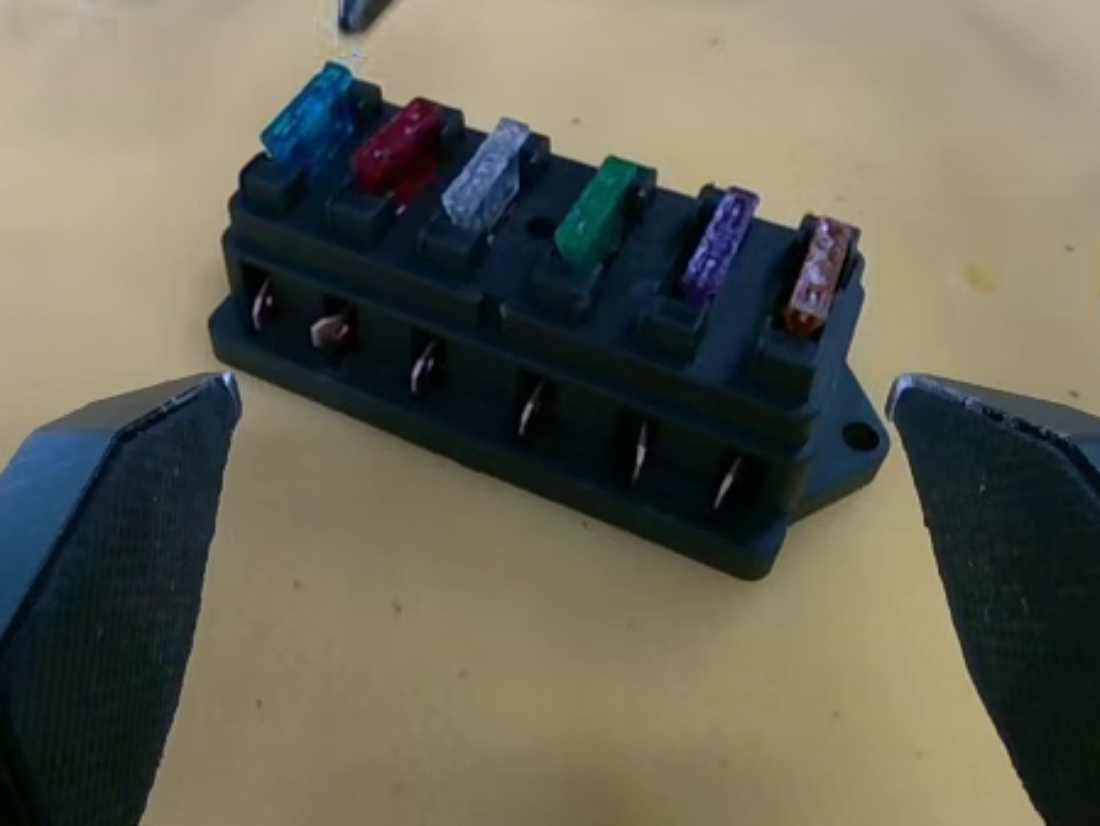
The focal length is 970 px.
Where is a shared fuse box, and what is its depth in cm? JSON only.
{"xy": [598, 337], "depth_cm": 13.0}
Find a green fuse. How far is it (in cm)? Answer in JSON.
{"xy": [586, 238], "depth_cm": 13.3}
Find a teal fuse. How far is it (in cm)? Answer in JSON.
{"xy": [314, 123], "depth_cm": 15.0}
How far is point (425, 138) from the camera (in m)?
0.151
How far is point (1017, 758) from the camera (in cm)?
7.8
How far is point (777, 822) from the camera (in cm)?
11.3
